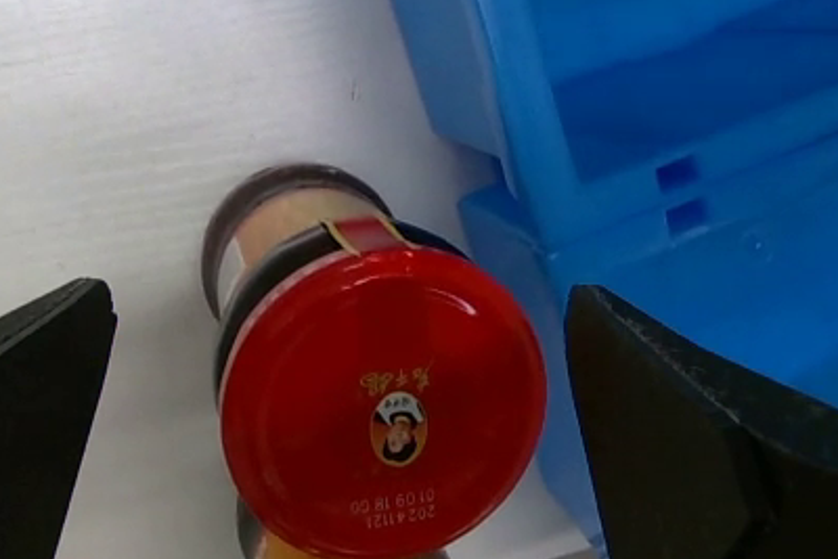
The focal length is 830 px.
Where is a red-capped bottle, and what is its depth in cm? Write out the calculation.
Pixel: (382, 384)
Opposite edges: (216, 377), (535, 339)
Size in pixels = √((535 − 216)² + (377 − 339)²) = 321 px
Actual size ≈ 6.1 cm
Distance from the camera = focal length × actual size / size in pixels = 830 × 6.1 / 321 = 15.8 cm
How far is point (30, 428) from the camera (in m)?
0.117
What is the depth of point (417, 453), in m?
0.160
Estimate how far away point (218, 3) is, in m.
0.268
